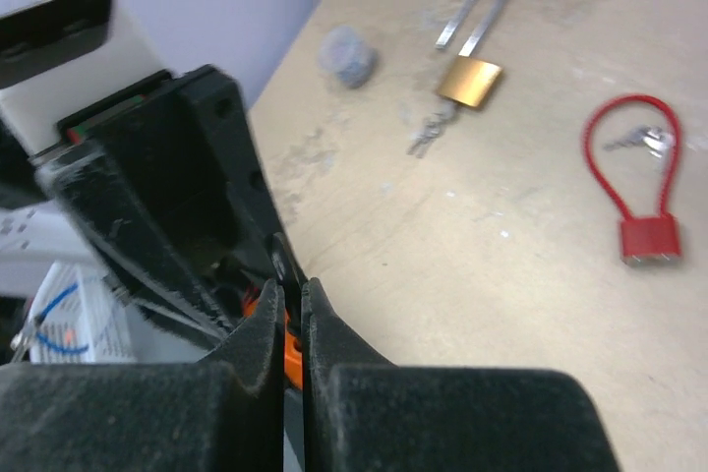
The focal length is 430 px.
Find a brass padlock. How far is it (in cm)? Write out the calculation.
Location: (469, 81)
Opposite edges: (457, 101), (480, 60)
Apparent span = √((480 - 457)² + (101 - 60)²) = 47 px
Real span ≈ 4.6 cm
Distance from the camera = focal length × real span / apparent span = 430 × 4.6 / 47 = 42.1 cm
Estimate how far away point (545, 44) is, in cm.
40.2
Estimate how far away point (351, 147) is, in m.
0.554
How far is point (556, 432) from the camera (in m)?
0.031
